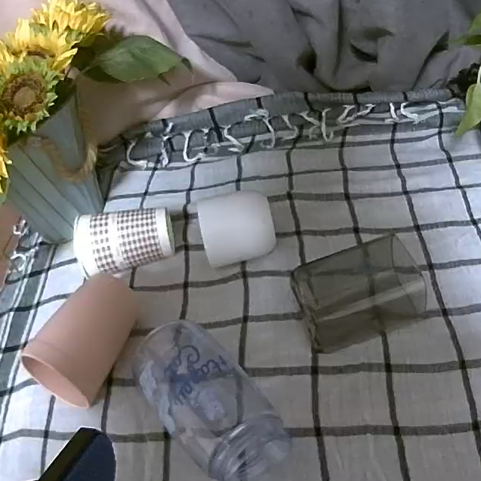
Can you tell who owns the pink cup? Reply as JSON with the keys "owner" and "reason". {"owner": null, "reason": "I can't tell from the photo who owns the pink cup."}
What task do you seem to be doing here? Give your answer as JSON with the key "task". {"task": "probably handling or arranging the drinkware on the cloth"}
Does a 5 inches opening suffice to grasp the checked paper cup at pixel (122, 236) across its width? Yes
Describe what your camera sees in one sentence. Several cups and a clear container lie on their sides on a fringed, checked cloth, with sunflowers in a grey-blue container at the upper left.
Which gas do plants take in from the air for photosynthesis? Carbon dioxide
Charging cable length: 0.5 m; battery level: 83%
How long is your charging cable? 0.5 m
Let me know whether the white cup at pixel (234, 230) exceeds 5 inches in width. No
